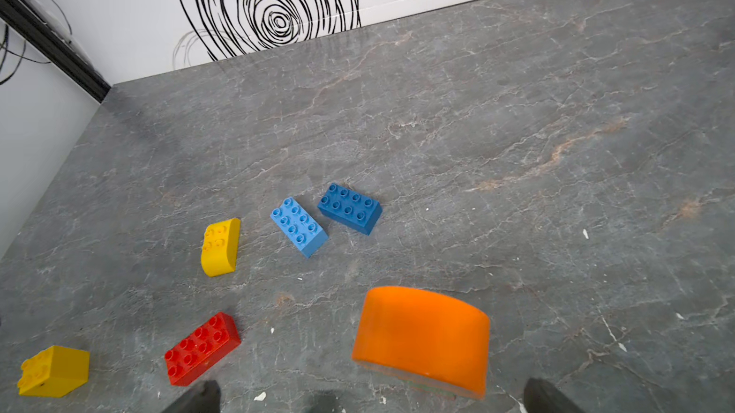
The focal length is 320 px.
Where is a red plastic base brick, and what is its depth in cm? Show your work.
Pixel: (212, 340)
Endpoints: (189, 336), (212, 364)
Size in the image = √((212 − 189)² + (364 − 336)²) = 36 px
Physical size ≈ 3.5 cm
Distance from the camera = focal length × physical size ÷ size in the image = 320 × 3.5 ÷ 36 = 31.1 cm
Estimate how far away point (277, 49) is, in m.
0.557
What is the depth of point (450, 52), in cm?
44.2
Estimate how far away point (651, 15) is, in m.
0.386
